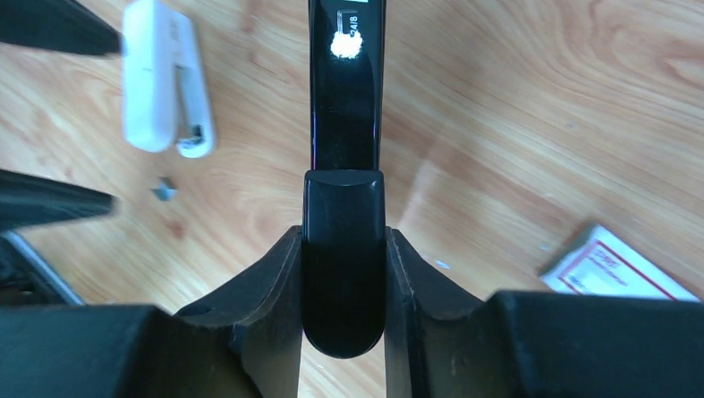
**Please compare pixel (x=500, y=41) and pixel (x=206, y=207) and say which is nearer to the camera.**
When pixel (x=500, y=41) and pixel (x=206, y=207) are compared by distance to the camera, the closer is pixel (x=500, y=41).

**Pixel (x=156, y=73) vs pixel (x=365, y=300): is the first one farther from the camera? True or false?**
True.

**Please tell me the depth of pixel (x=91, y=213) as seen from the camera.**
Pixel (x=91, y=213) sits 13.1 cm from the camera.

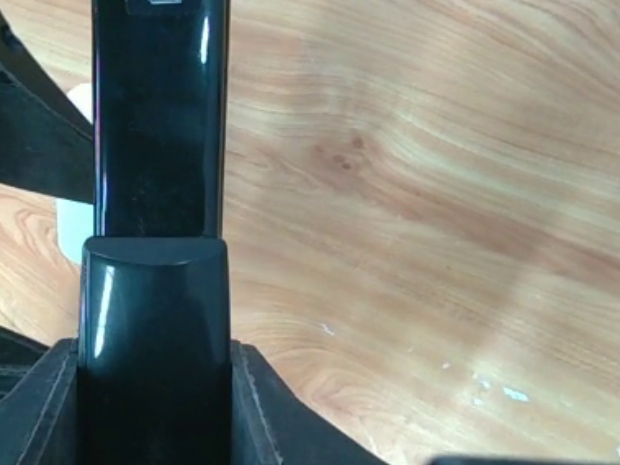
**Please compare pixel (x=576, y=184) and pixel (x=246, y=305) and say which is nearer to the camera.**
When pixel (x=576, y=184) and pixel (x=246, y=305) are compared by distance to the camera, the closer is pixel (x=576, y=184).

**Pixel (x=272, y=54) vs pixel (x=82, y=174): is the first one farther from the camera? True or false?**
True.

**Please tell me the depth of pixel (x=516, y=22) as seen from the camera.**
Pixel (x=516, y=22) sits 31.5 cm from the camera.

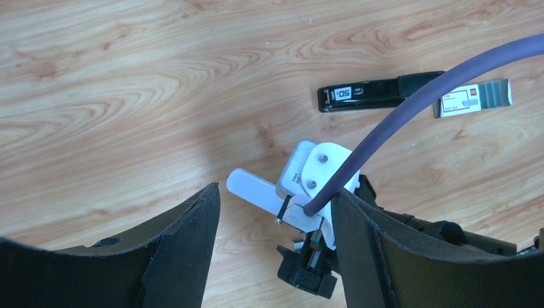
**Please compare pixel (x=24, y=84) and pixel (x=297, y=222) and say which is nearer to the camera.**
When pixel (x=24, y=84) and pixel (x=297, y=222) are compared by distance to the camera, the closer is pixel (x=297, y=222).

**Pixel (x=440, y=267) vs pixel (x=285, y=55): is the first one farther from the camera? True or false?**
False.

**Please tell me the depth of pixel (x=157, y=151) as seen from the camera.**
Pixel (x=157, y=151) sits 32.7 cm from the camera.

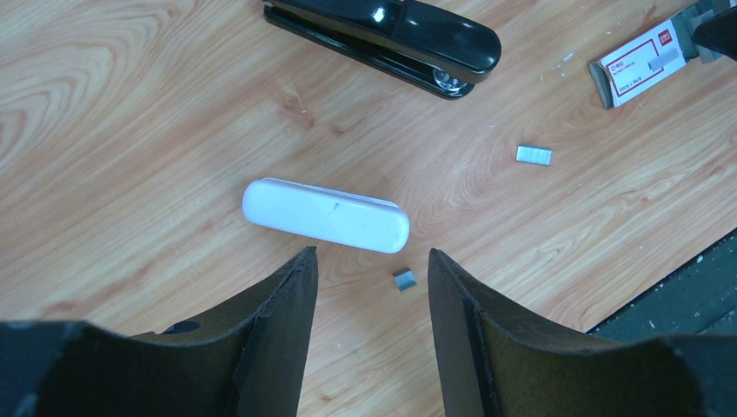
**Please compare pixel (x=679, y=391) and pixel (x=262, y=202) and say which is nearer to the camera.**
When pixel (x=679, y=391) and pixel (x=262, y=202) are compared by distance to the camera, the closer is pixel (x=679, y=391).

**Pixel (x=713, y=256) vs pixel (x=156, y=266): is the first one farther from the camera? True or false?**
True.

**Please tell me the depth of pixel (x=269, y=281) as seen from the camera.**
Pixel (x=269, y=281) sits 10.5 cm from the camera.

